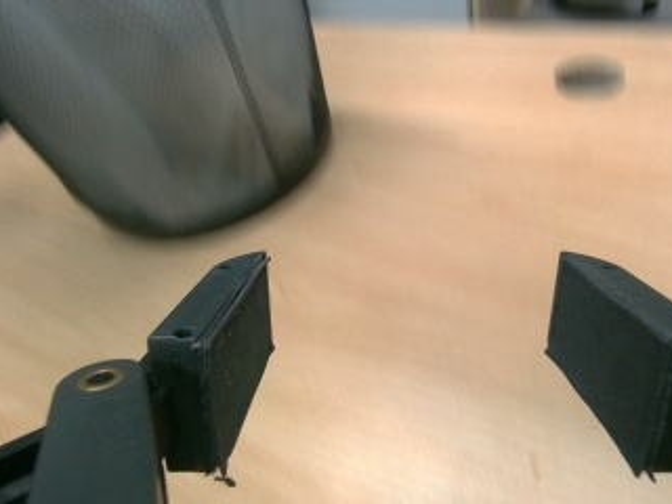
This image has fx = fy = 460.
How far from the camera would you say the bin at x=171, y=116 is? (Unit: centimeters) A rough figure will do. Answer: 25 cm
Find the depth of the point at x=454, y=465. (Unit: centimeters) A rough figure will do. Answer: 18 cm
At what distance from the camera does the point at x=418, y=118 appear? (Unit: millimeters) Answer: 349 mm
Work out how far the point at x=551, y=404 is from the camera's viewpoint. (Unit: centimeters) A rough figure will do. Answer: 18 cm
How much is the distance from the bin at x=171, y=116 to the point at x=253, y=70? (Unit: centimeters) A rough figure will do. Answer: 5 cm
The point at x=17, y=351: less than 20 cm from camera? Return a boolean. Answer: False
